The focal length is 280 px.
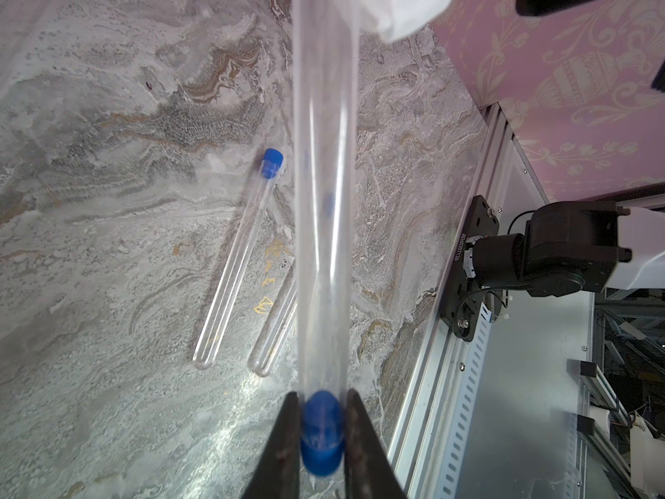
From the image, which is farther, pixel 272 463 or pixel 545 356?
pixel 545 356

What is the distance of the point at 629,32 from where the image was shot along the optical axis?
1.305ft

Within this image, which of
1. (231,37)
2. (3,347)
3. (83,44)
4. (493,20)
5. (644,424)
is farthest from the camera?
(644,424)

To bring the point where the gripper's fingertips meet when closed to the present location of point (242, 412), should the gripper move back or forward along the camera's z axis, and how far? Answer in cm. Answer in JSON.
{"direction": "forward", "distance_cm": 10.7}

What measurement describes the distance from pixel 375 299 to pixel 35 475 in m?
0.257

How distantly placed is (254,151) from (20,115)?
0.135 meters

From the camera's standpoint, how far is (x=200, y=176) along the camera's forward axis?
0.201 meters

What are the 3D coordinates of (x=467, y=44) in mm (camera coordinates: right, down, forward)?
(232, -332, 487)

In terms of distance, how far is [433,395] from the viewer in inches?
13.18

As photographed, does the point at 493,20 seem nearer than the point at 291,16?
No

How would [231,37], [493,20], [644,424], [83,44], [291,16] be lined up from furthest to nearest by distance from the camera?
[644,424], [493,20], [291,16], [231,37], [83,44]

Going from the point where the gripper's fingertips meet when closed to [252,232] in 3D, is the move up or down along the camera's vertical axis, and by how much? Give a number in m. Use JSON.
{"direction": "up", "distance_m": 0.061}

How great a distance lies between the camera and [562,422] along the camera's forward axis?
1.815 feet

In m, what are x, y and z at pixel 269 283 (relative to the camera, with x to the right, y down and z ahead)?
(-0.052, 0.026, 0.226)

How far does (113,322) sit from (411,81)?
40.2 cm

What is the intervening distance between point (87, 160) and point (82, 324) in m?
0.091

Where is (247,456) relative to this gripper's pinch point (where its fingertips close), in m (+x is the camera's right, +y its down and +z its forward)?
(-0.059, 0.091, 0.107)

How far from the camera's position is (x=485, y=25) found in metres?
0.457

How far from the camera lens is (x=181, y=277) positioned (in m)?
0.188

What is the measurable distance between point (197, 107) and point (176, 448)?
220 mm

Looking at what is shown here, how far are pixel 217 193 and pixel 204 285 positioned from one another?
2.53 inches

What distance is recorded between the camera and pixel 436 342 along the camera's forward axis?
349 mm

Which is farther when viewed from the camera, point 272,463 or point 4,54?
point 4,54

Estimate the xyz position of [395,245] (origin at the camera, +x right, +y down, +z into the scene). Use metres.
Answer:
(0.071, -0.004, 0.322)

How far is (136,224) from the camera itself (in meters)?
0.175

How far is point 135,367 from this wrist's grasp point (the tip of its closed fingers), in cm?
13.9

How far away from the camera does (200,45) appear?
0.687ft
